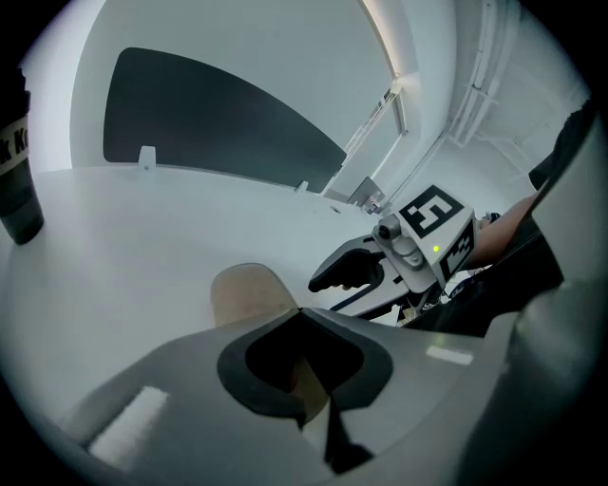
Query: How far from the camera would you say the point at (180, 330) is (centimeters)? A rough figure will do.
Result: The camera is 11 cm from the point at (180, 330).
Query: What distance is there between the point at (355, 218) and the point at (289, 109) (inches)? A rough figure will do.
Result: Straight line: 27 in.
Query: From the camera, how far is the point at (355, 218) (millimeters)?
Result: 856 mm or so.
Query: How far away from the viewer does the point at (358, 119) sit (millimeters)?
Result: Close to 688 mm.
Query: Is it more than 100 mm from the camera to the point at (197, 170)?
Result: Yep.
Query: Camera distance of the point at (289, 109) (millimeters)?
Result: The point at (289, 109) sits about 315 mm away.
